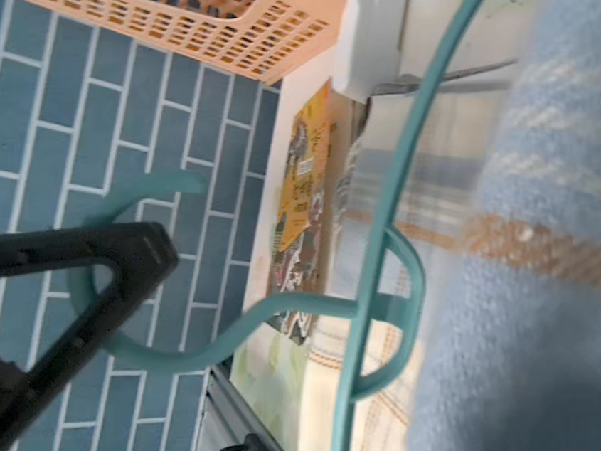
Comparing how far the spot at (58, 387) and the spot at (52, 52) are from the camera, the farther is the spot at (52, 52).
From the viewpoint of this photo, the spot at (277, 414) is 51.1 cm away.
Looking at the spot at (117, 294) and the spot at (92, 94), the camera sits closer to the spot at (117, 294).
